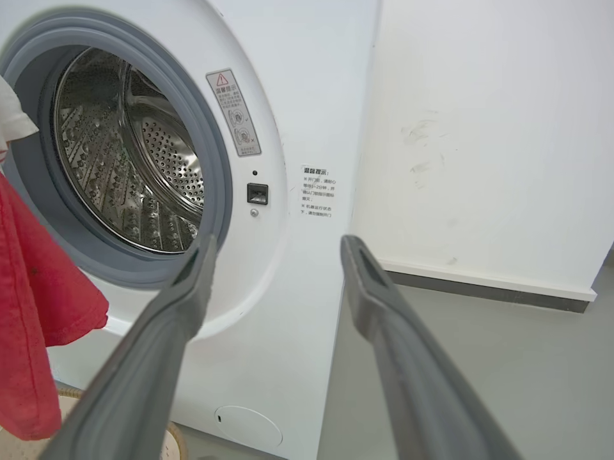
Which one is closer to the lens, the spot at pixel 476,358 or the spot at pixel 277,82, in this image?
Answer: the spot at pixel 277,82
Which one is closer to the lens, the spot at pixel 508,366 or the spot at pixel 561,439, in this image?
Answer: the spot at pixel 561,439
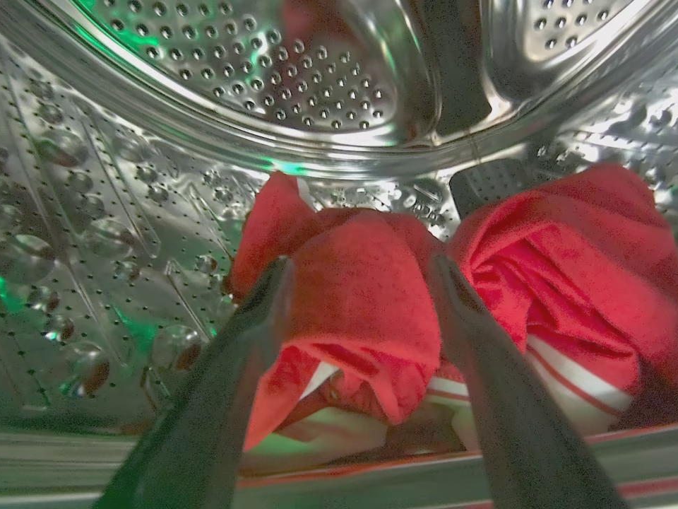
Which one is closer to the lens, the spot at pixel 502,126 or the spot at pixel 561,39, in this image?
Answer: the spot at pixel 561,39
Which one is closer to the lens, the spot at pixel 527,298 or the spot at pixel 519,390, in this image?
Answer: the spot at pixel 519,390
